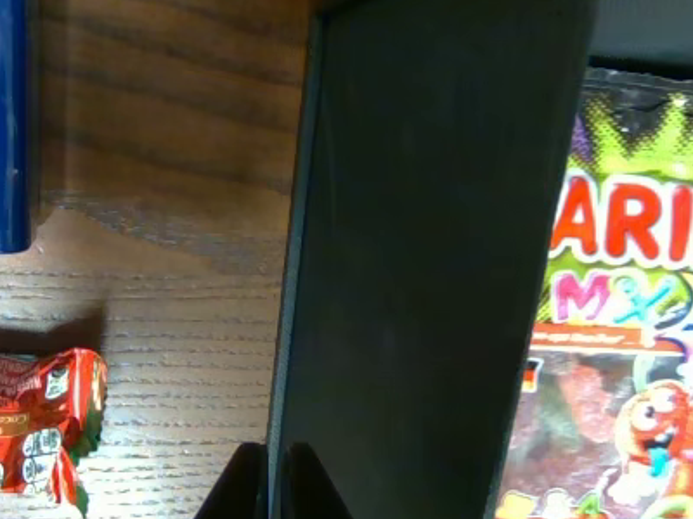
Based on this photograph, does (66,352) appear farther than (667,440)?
No

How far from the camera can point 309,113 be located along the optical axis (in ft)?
0.454

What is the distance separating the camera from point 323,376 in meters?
0.128

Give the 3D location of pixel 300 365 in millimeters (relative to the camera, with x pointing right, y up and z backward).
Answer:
(-12, -26, -138)

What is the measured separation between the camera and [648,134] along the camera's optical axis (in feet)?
0.529

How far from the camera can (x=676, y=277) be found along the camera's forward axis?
0.168m

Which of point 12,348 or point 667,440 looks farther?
point 667,440

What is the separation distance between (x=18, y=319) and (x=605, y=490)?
17.4cm

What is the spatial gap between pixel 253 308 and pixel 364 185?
5.0 cm

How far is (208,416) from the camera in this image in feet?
0.487

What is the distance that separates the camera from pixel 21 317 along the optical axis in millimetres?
123

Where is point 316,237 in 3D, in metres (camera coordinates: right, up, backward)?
(-0.008, 0.005, -0.133)

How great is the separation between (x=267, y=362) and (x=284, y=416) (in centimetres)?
1.6

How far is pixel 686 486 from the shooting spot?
184mm

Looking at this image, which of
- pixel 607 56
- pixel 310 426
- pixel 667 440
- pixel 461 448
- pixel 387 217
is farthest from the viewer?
pixel 667 440

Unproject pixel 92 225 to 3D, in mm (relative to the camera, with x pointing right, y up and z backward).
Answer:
(-59, 8, -125)

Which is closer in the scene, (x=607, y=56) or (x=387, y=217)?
(x=387, y=217)

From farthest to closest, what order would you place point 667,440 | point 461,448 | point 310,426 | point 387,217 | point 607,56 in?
1. point 667,440
2. point 607,56
3. point 310,426
4. point 387,217
5. point 461,448

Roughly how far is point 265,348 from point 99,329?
4.4 centimetres

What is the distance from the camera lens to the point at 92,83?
0.391 ft

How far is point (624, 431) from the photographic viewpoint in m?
0.176

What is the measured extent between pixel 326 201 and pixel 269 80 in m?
0.034

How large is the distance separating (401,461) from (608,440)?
0.332 feet
